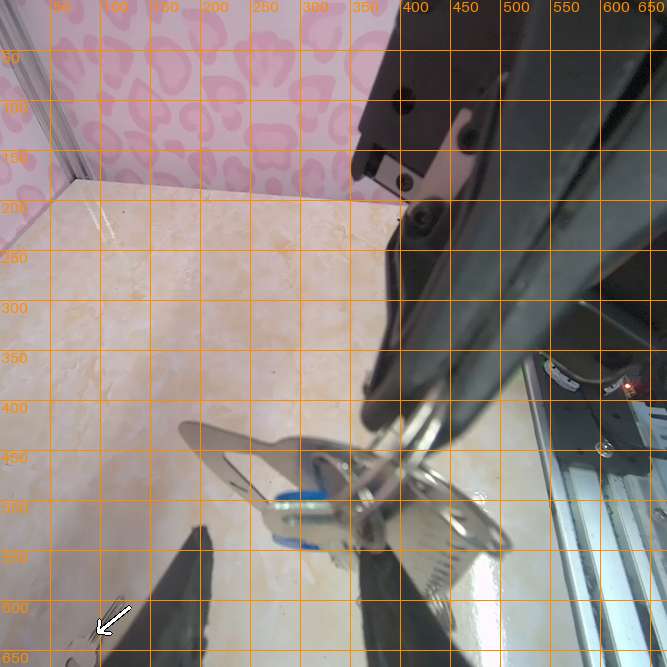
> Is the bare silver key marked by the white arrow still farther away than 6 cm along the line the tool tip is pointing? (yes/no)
yes
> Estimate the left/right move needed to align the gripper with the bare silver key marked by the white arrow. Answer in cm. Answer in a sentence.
The TCP must translate sideways to align with the bare silver key marked by the white arrow, by 13.5 cm to the left.
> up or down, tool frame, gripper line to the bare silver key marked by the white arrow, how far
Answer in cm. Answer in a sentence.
The up/down move of the end effector in its own frame that lines it up with the bare silver key marked by the white arrow is 22.4 cm down.
